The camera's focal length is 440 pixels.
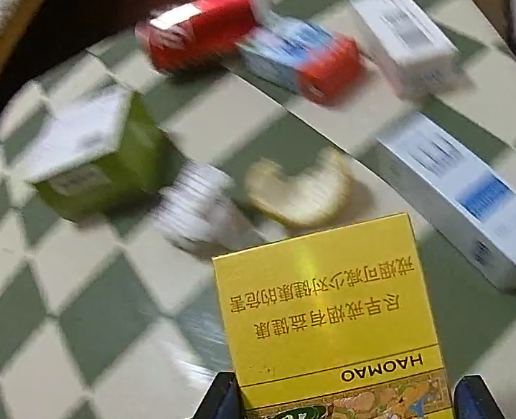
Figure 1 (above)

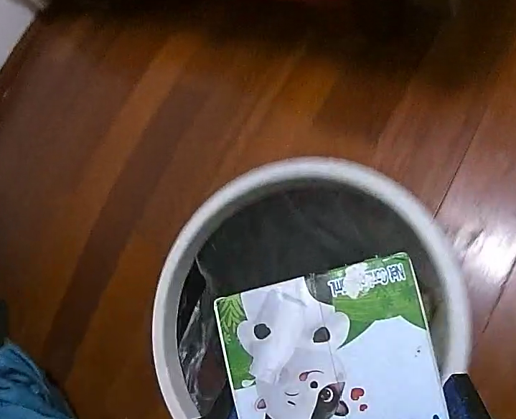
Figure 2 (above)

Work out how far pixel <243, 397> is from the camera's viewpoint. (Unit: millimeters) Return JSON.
{"estimate_mm": 98}
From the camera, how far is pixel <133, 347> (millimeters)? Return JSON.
{"estimate_mm": 708}
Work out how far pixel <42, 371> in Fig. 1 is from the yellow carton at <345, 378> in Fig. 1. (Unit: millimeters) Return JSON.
{"estimate_mm": 270}
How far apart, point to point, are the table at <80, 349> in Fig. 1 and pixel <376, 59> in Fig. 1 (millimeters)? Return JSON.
{"estimate_mm": 307}
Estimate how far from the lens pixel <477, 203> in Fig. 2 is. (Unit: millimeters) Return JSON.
{"estimate_mm": 513}
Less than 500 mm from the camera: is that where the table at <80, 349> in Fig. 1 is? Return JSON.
{"estimate": true}
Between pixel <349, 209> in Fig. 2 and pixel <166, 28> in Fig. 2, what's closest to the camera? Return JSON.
{"estimate": "pixel <349, 209> in Fig. 2"}
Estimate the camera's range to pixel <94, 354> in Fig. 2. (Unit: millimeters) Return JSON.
{"estimate_mm": 752}
